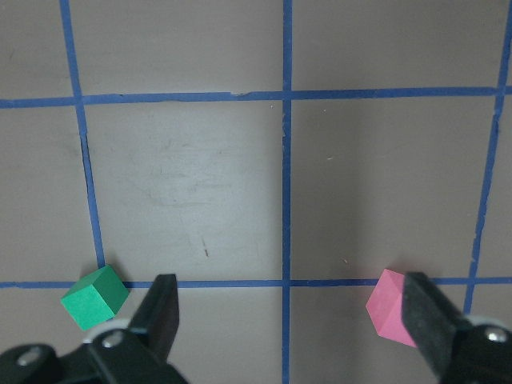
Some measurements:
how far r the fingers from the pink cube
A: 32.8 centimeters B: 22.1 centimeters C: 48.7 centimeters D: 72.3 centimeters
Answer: A
